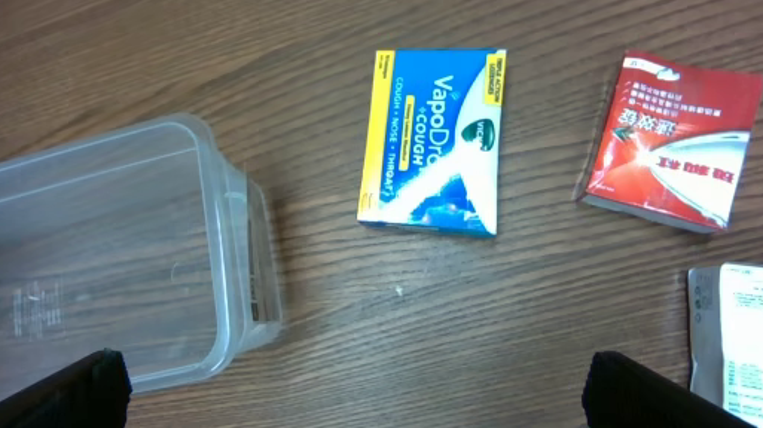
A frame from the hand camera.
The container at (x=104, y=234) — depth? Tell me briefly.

Approximately 358 mm.

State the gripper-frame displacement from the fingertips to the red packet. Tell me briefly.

About 180 mm right, 9 mm up and 186 mm forward.

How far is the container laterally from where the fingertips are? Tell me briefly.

About 184 mm left, I think.

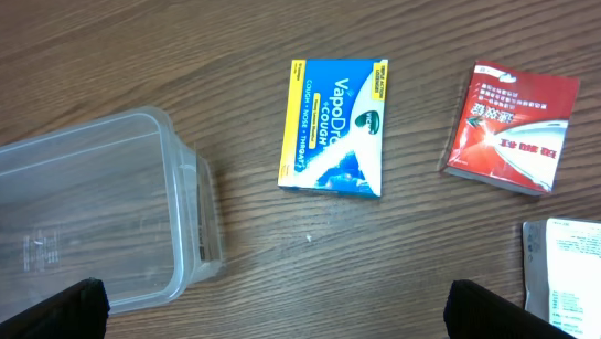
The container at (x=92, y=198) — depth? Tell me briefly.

Approximately 358 mm.

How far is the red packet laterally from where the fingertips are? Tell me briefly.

About 175 mm right, I think.

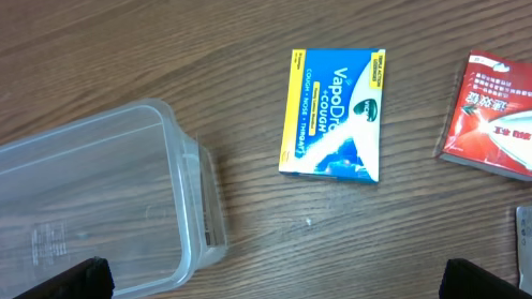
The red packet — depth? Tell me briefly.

Approximately 256 mm.

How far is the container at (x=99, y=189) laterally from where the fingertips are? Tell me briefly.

About 179 mm left, I think.

